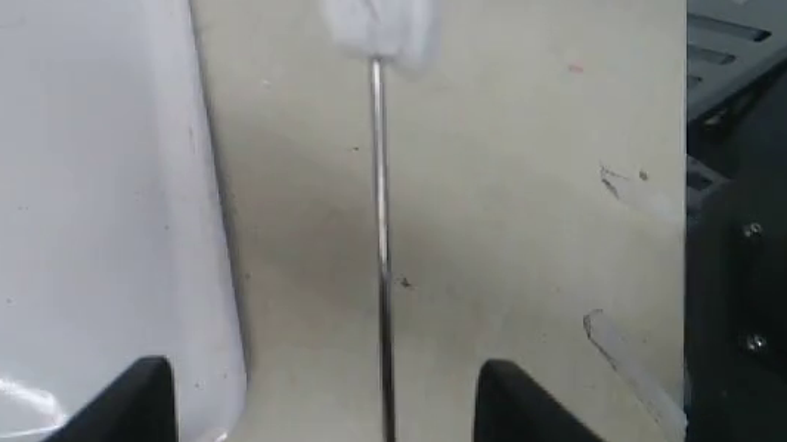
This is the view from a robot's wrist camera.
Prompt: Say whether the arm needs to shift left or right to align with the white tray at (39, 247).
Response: left

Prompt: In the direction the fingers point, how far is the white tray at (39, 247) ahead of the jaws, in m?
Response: 0.143

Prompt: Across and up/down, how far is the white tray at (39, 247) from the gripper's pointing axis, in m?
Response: left 0.104; down 0.032

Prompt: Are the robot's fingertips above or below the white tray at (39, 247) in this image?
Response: below

